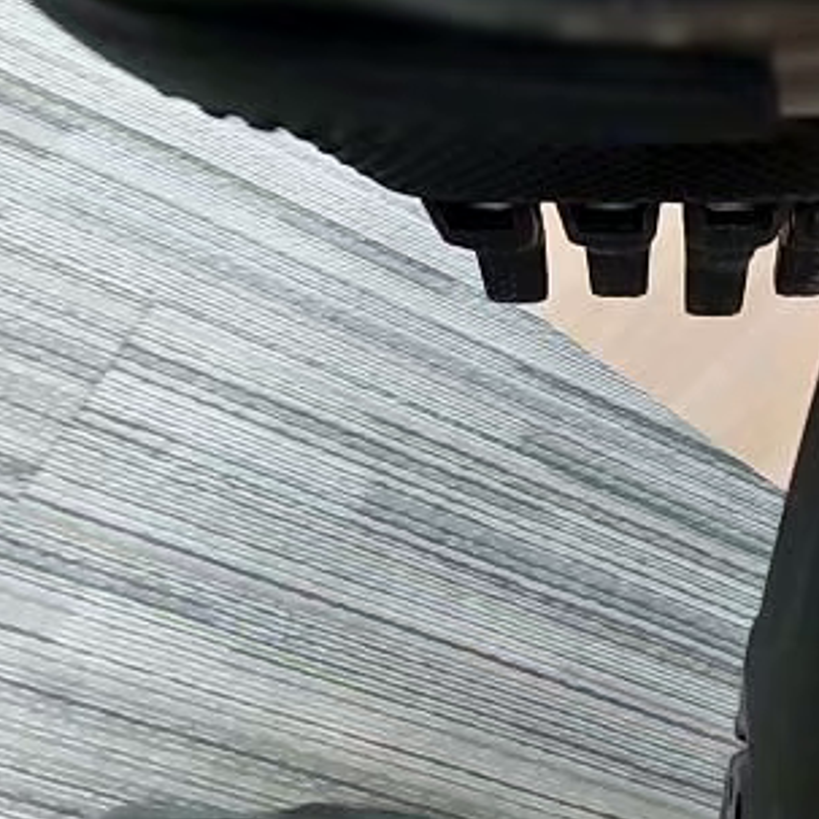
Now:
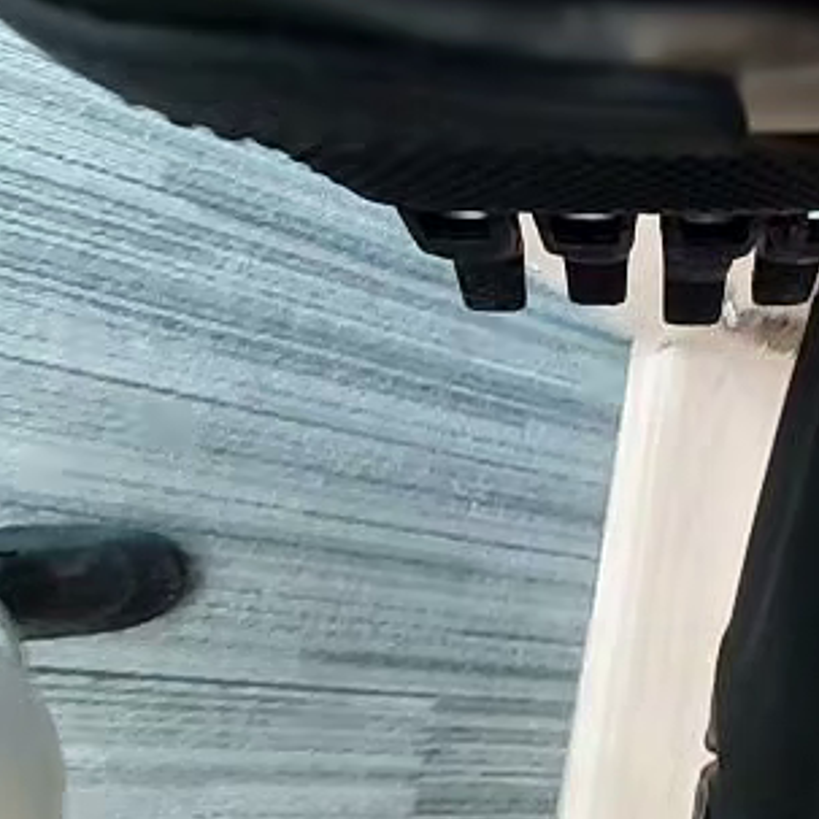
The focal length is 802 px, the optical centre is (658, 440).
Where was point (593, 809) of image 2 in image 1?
out of view
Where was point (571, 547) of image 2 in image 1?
out of view
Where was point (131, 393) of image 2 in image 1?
[457, 657]
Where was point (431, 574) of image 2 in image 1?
out of view
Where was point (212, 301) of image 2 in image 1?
[545, 562]
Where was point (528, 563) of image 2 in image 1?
out of view
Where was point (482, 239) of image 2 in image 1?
on the gripper
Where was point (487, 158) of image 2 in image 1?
on the gripper
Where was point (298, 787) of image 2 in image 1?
out of view
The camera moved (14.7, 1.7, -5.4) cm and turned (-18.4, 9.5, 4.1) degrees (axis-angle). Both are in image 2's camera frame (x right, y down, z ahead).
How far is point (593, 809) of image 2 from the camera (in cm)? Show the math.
Same point in image 1: out of view, so can't triangulate
Estimated depth: about 61.0 cm
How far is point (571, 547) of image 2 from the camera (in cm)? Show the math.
Same point in image 1: out of view, so can't triangulate
Estimated depth: about 66.4 cm
